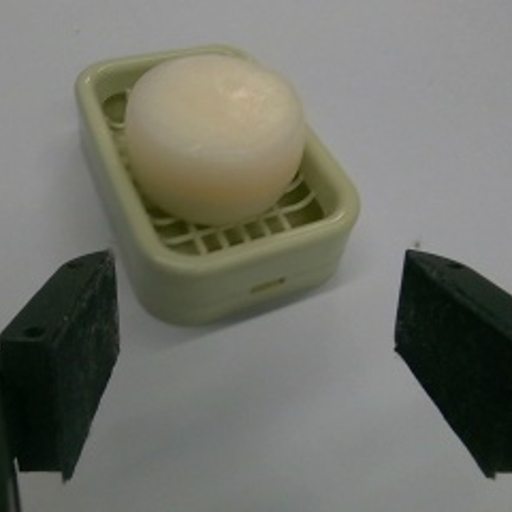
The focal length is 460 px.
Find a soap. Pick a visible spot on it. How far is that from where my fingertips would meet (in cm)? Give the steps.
Where the fingertips would meet: pixel (248, 287), depth ≈ 11.4 cm
Soap: pixel (216, 135), depth ≈ 15.6 cm
Ahead = object depth - fingertip depth = 15.6 - 11.4 = 4.2 cm
Right of the fingertips ≈ -0.7 cm
Down from the fingertips ≈ -4.8 cm
Total distance = sqrt(ahead^2 + right^2 + down^2) = sqrt(4.2^2 + (-0.7)^2 + (-4.8)^2) = 6.4 cm
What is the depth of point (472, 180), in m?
0.23
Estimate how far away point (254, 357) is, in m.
0.17
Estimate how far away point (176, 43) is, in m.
0.28
